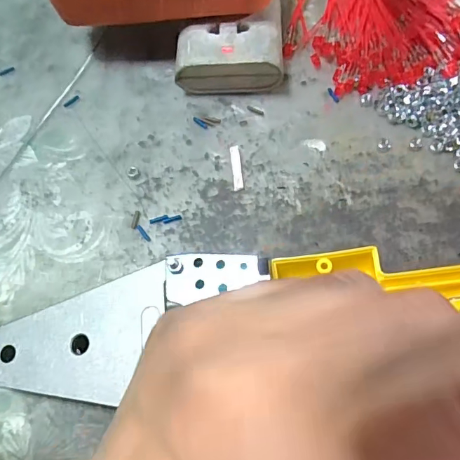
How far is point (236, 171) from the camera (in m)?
0.245
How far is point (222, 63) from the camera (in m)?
0.245
